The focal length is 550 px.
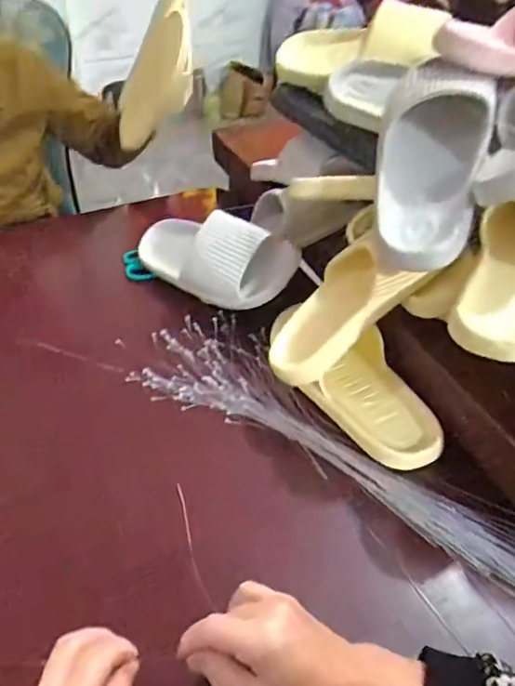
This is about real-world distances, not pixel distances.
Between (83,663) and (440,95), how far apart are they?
535 mm

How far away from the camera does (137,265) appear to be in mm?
856

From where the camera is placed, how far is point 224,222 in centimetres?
73.1

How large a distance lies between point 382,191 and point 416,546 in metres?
0.332

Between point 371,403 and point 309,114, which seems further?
point 309,114

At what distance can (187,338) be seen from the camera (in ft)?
2.403

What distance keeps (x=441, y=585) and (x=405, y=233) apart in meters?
0.309

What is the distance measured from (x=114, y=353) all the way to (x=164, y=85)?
0.459 metres

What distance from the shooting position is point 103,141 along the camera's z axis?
3.797 ft

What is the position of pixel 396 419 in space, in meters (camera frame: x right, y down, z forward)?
(0.155, 0.085, 0.612)

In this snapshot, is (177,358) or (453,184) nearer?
(453,184)

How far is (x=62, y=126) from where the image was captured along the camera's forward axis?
1157 mm

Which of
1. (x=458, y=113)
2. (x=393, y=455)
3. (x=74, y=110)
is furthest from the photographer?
(x=74, y=110)

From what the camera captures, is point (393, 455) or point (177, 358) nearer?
point (393, 455)

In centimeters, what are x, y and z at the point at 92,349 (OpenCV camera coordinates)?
(-21.8, 0.8, 72.8)

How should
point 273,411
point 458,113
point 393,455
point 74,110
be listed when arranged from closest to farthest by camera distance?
point 458,113 < point 393,455 < point 273,411 < point 74,110

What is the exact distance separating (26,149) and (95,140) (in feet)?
0.458

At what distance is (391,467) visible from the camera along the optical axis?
56.9cm

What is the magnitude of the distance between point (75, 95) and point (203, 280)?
0.650 metres

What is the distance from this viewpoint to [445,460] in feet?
2.124

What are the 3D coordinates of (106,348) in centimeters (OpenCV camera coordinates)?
(-20.0, 0.7, 72.7)

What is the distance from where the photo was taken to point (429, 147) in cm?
51.9

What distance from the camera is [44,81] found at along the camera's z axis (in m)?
1.086
